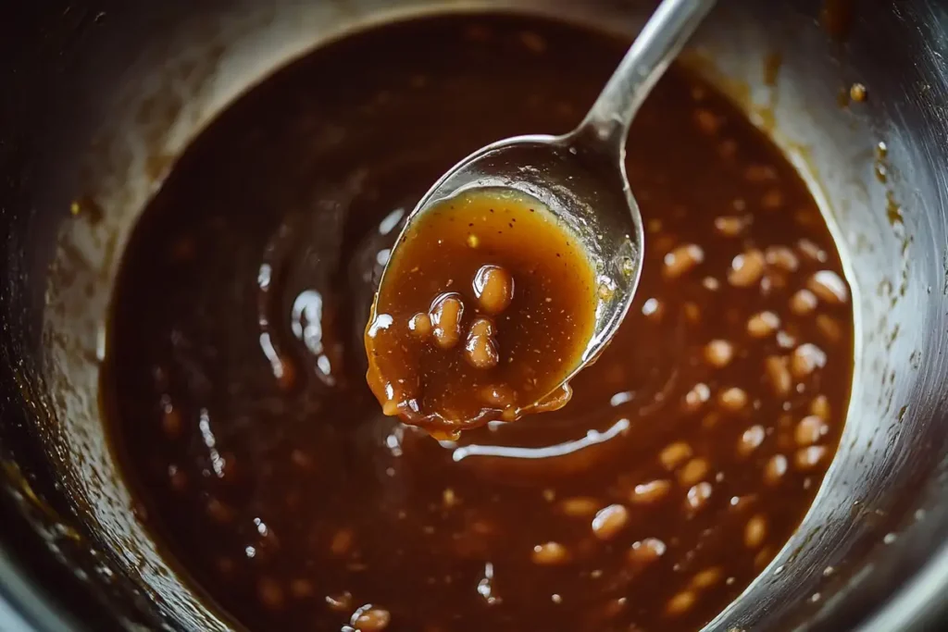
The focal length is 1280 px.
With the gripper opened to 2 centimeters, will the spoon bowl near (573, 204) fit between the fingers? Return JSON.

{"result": false}

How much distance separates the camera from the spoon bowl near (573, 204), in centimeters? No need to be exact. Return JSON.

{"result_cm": 26}

